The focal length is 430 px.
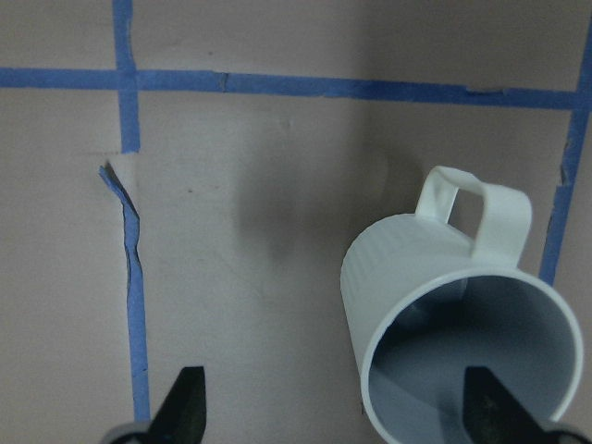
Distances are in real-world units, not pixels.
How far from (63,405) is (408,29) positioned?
0.294m

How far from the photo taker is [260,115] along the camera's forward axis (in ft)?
0.730

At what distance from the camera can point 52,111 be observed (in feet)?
0.718

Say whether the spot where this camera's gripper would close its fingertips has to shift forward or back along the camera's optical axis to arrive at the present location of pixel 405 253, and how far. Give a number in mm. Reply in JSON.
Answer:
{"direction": "forward", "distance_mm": 25}

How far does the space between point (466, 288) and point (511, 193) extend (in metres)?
0.098

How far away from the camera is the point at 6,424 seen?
26.6 cm

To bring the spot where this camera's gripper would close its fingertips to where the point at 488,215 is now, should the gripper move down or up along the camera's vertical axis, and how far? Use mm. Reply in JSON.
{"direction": "up", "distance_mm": 60}

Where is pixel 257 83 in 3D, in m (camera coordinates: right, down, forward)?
(-0.021, -0.071, 0.218)

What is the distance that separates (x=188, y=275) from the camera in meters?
0.244

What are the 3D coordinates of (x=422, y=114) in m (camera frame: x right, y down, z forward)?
(0.065, -0.057, 0.225)

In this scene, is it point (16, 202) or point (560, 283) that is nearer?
point (16, 202)

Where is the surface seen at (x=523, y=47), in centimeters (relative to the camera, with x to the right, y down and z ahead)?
(11.4, -9.0, 21.8)

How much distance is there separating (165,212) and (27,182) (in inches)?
2.89

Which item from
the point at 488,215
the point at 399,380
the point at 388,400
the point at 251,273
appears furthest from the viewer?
the point at 251,273

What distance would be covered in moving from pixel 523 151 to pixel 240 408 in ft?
0.735

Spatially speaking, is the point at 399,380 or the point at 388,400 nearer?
the point at 388,400

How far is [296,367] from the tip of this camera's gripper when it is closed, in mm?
107

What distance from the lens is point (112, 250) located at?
0.239 m

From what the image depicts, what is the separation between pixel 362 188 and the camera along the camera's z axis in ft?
0.770

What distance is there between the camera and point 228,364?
0.260 meters

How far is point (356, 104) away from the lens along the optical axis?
22.3 centimetres

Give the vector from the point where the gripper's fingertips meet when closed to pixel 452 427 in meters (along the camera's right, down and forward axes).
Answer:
(0.055, 0.032, 0.027)

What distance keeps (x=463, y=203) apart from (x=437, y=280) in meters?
0.101

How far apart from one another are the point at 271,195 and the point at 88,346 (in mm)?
142

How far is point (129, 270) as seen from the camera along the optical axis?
9.55 inches

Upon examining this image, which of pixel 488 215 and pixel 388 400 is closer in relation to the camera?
pixel 488 215

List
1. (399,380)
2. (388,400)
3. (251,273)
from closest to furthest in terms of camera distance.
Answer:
(388,400), (399,380), (251,273)
